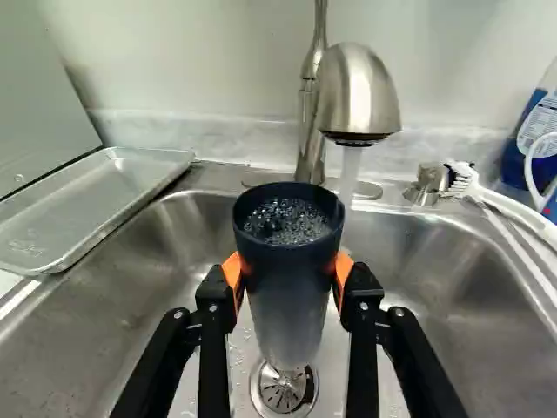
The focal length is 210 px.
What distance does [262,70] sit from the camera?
381mm

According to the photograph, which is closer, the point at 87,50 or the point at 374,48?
the point at 374,48

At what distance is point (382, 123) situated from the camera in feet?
0.370

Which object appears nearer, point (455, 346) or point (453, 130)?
point (455, 346)

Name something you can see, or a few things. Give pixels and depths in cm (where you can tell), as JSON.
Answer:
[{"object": "sink", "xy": [447, 292], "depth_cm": 34.3}, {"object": "faucet", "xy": [357, 95], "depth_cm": 11.8}, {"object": "dark cup", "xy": [289, 295]}]

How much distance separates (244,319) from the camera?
0.414 m

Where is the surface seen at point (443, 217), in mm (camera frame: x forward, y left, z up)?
(326, -250, -1)

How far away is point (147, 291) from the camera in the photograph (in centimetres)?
36.0

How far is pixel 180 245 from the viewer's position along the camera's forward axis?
1.370ft

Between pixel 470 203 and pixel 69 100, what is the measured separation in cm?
76.8

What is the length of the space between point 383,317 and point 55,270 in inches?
13.25

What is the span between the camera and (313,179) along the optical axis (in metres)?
0.351

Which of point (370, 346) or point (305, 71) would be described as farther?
point (305, 71)

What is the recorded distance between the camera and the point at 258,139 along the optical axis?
43.7 centimetres

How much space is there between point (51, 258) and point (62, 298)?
5.5 cm

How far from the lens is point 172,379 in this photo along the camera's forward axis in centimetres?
10.3

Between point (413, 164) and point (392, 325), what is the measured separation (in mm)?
384

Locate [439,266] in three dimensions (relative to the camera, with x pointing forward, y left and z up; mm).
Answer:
(345, -259, -84)
